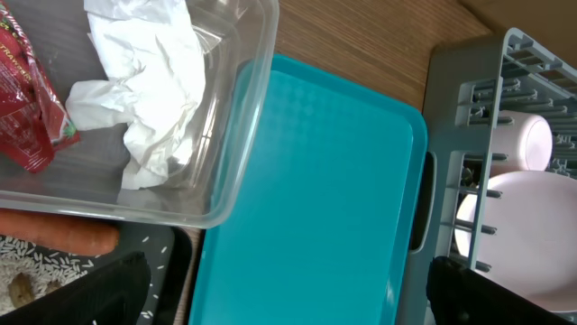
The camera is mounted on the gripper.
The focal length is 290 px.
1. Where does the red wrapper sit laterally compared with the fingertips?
Left: 185 millimeters
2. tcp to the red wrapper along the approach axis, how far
132 millimeters
